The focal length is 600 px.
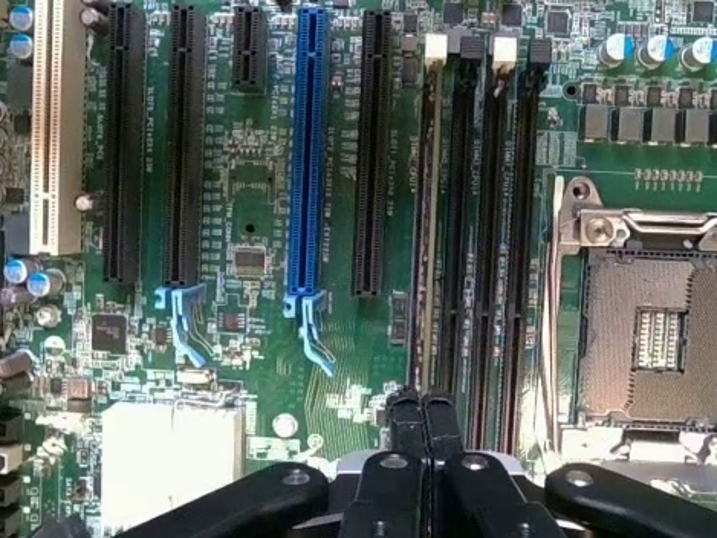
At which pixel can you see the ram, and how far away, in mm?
[427,223], 193 mm

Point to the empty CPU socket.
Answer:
[665,330]

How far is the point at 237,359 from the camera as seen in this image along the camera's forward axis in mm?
204

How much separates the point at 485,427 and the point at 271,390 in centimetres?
7.2

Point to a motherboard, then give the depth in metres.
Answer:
(253, 202), 0.199 metres

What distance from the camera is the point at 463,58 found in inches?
6.78

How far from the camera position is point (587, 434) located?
195 millimetres

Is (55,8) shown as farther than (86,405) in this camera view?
No

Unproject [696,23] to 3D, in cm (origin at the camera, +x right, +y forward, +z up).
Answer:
(10.8, 18.5, 7.8)

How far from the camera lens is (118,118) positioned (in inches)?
7.55

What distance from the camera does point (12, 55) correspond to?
0.19 meters

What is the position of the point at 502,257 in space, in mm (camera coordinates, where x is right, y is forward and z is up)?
(46, 193, 4)

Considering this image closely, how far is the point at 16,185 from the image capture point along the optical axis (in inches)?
7.99

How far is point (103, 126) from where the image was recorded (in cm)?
19.9

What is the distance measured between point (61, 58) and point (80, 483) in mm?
142

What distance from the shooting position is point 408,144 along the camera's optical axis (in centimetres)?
19.4

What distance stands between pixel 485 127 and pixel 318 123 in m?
0.05

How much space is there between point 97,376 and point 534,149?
164 millimetres

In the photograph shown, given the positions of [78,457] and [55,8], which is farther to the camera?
[78,457]
